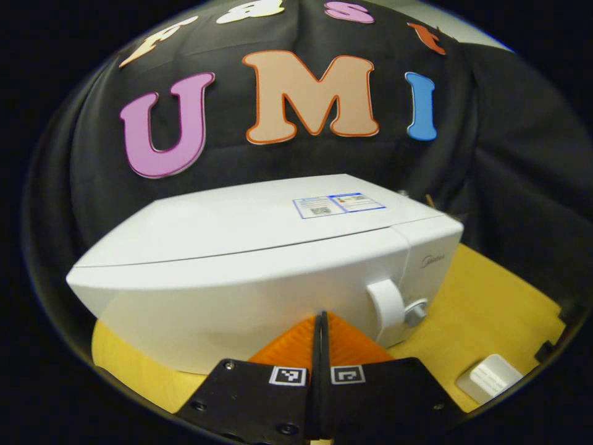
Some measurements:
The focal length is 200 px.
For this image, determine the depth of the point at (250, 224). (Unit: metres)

The depth is 0.162 m.

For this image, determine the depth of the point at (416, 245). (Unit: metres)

The depth is 0.118 m.

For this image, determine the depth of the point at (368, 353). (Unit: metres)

The depth is 0.077 m.

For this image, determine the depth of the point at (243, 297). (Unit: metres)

The depth is 0.107 m.

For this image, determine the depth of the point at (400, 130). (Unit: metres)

The depth is 0.472 m.

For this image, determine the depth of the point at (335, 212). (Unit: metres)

The depth is 0.170 m.

